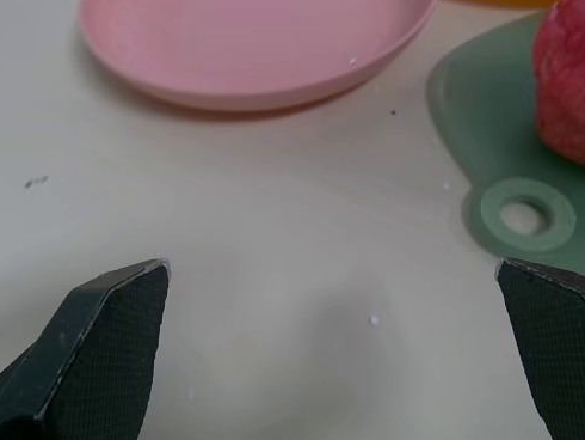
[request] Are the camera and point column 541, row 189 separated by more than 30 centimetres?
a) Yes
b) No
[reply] b)
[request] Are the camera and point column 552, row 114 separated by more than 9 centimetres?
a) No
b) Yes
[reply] b)
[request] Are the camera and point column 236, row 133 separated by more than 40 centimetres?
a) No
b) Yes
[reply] a)
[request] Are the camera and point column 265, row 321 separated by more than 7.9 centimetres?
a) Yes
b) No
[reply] a)
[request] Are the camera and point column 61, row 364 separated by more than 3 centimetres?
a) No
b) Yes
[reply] b)
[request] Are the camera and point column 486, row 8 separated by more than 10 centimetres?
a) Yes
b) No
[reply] a)
